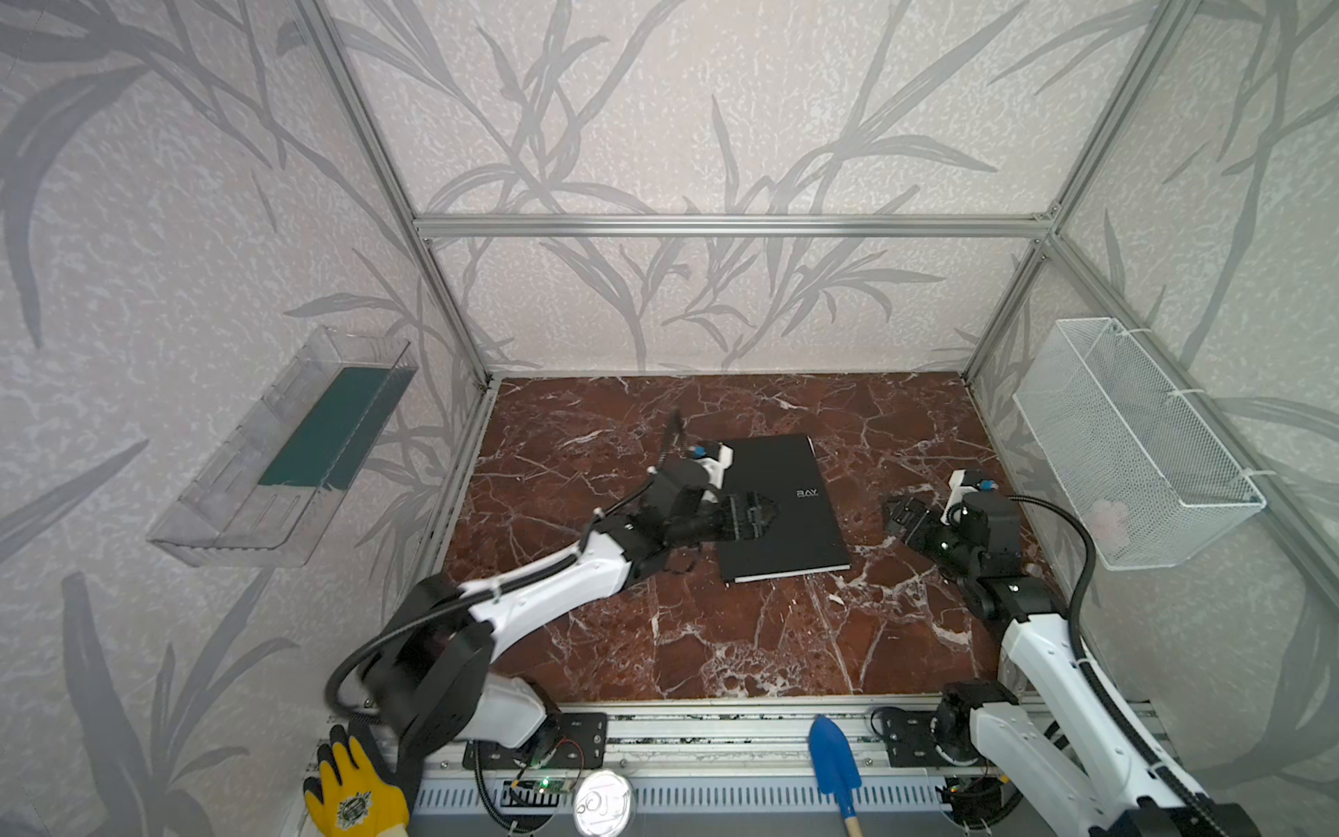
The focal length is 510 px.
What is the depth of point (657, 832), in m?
0.69
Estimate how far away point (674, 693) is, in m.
0.80
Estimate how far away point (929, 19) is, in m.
0.75
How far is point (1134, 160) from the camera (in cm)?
81.6
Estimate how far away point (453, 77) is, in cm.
79.1
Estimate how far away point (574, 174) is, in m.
0.91
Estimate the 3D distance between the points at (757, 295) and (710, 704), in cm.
79.1
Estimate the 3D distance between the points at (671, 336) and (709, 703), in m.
0.75
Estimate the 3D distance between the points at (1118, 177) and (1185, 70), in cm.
14.9
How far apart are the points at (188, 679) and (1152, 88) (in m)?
1.49
